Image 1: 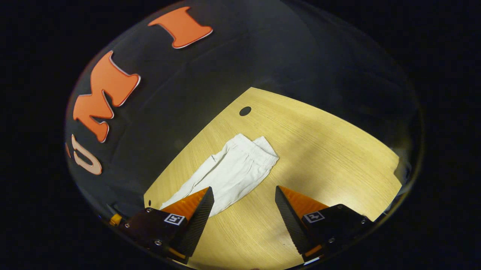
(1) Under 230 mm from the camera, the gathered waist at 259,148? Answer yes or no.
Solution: no
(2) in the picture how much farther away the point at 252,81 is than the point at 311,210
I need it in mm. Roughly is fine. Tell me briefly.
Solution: Roughly 493 mm farther from the camera.
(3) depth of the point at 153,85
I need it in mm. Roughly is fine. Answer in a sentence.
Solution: It's 316 mm away.
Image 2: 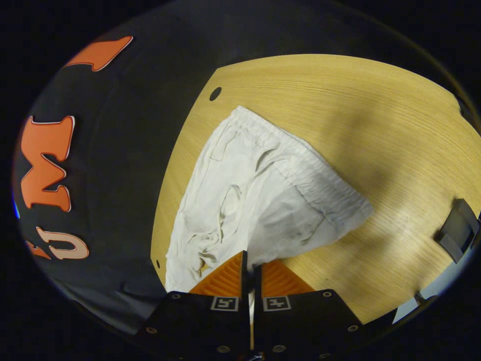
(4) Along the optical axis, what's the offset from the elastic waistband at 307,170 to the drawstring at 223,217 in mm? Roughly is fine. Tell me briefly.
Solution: 98 mm behind.
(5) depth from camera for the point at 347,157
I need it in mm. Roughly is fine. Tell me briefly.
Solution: About 150 mm from the camera.
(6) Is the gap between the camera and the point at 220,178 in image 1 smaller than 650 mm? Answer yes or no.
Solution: yes
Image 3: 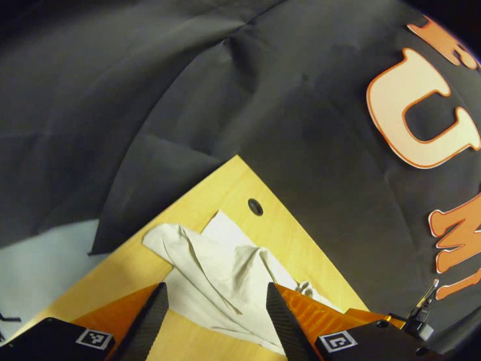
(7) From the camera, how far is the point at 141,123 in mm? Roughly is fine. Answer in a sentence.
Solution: That's 467 mm.
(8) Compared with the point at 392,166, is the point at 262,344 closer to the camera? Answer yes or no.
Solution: yes
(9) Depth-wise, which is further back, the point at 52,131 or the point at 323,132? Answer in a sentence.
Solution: The point at 323,132 is deeper.
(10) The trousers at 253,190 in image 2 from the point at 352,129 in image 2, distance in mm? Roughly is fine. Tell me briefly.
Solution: Close to 166 mm.
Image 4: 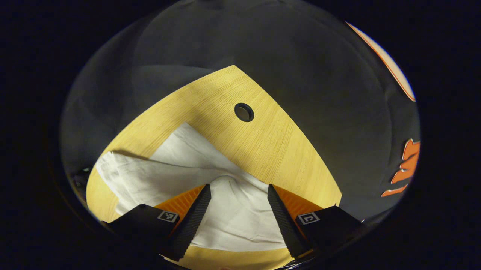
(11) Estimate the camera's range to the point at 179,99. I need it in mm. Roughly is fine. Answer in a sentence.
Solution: The camera is 232 mm from the point at 179,99.
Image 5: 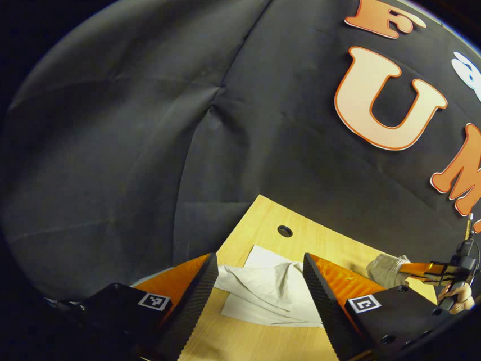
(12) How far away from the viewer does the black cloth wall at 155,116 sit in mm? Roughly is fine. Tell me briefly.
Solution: Depth: 377 mm.
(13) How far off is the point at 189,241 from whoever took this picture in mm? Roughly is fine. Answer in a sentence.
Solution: The point at 189,241 sits about 681 mm away.
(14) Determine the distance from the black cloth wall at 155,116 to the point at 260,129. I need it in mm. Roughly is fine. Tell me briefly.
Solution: Close to 300 mm.
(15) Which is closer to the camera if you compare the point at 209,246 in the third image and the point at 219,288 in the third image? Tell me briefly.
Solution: the point at 219,288 in the third image
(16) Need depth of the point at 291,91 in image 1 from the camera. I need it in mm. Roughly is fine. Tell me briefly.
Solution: About 598 mm.
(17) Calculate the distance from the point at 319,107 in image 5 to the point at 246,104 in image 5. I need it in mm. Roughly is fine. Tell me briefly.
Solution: Around 206 mm.
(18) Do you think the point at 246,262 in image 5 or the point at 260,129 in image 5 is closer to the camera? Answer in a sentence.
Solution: The nearer one is the point at 246,262 in image 5.
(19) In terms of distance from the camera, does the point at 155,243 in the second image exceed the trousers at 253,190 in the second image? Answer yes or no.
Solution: yes
